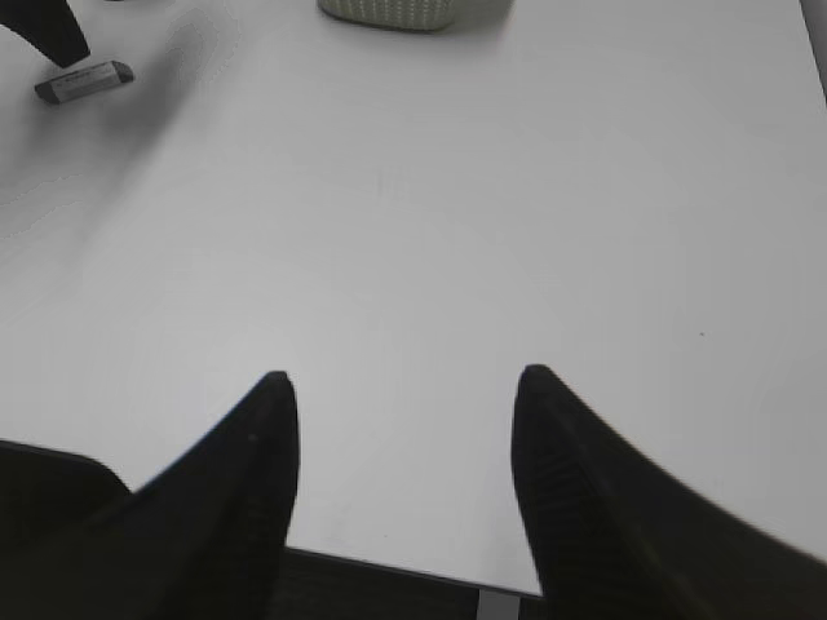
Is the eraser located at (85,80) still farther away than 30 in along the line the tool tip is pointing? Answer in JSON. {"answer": false}
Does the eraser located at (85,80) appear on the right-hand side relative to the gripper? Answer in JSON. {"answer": false}
